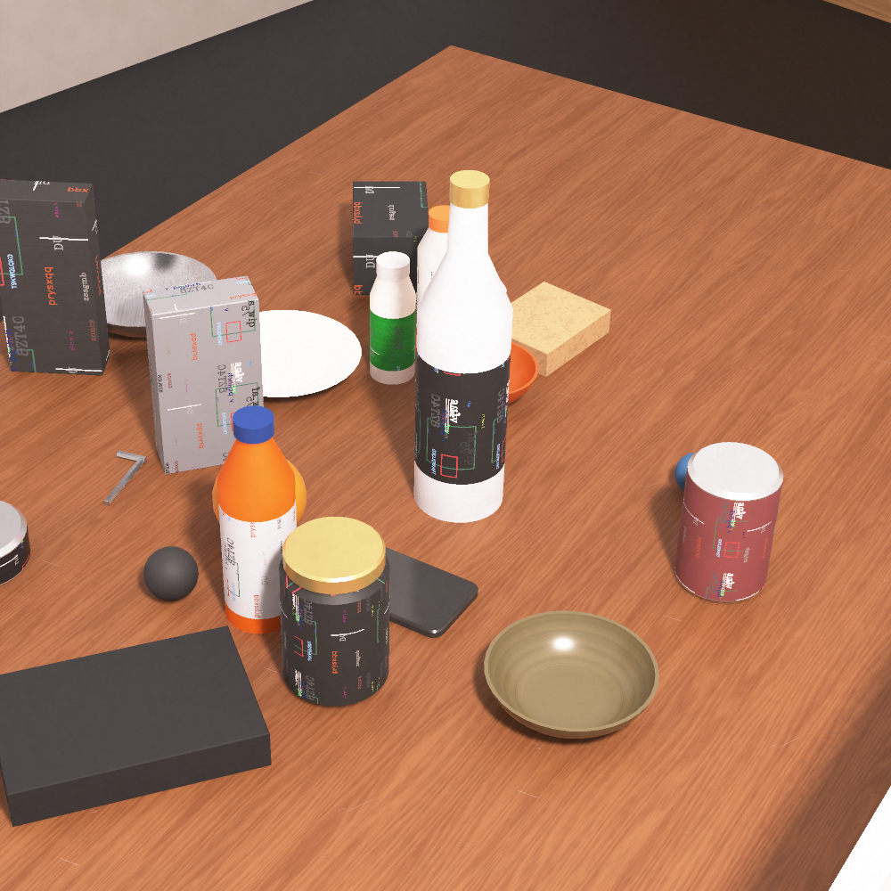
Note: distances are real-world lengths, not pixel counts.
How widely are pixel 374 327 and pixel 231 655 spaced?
42.5 centimetres

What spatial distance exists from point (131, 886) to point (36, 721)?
0.482ft

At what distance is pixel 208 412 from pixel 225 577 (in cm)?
20.2

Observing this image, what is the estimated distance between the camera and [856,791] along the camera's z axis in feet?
4.13

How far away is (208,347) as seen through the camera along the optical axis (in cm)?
147.8

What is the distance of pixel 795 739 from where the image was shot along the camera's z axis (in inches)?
51.15

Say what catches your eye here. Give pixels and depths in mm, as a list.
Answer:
- box [52, 278]: 1599 mm
- bottle [392, 321]: 1618 mm

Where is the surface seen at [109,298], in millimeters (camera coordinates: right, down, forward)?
(-331, -145, 1755)

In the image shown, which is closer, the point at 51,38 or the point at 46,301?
the point at 46,301

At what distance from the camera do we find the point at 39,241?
1577 mm

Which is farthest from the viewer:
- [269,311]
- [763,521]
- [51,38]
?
[51,38]

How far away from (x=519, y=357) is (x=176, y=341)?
349 millimetres

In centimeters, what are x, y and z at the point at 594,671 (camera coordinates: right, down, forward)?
(11.3, 17.0, 134.6)

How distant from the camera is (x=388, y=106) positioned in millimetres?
2139

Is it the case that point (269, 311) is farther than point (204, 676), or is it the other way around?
point (269, 311)

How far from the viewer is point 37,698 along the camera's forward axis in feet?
4.16

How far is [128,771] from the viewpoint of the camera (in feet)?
4.00

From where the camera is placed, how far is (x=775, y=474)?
1376mm
